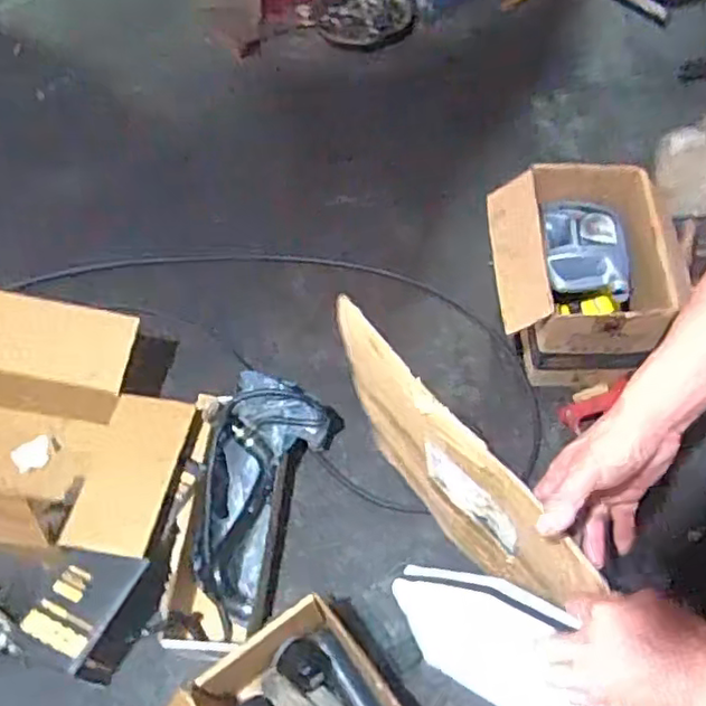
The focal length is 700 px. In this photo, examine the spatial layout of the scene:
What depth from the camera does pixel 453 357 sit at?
174.2 centimetres

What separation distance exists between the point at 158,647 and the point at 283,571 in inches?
10.68

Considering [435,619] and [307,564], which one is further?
[307,564]

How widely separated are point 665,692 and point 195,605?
1.14 m

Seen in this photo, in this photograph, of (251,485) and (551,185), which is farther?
(551,185)

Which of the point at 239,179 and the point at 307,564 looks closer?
the point at 307,564

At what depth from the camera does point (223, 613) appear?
1.42 meters

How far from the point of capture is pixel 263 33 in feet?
8.43

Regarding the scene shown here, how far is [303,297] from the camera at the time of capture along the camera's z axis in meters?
1.83

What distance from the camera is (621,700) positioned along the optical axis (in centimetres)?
48.4

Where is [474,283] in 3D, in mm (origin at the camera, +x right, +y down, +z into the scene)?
(341, -191, 1929)

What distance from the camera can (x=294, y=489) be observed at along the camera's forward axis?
1.52m

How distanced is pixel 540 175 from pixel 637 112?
76.5 centimetres

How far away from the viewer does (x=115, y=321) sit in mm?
1557

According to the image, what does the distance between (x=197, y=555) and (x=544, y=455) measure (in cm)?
78.3

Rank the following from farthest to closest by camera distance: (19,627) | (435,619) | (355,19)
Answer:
(355,19) > (19,627) > (435,619)

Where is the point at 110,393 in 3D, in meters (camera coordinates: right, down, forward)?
(-0.516, 0.090, 1.542)

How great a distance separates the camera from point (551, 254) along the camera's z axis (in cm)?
157.7

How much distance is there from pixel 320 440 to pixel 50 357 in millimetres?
586

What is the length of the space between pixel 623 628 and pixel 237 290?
1501 mm

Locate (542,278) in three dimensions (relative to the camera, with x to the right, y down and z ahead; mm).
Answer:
(420, -165, 1526)

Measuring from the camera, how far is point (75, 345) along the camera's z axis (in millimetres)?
1537

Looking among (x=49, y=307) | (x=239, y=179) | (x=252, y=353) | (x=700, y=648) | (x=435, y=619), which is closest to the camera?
(x=700, y=648)
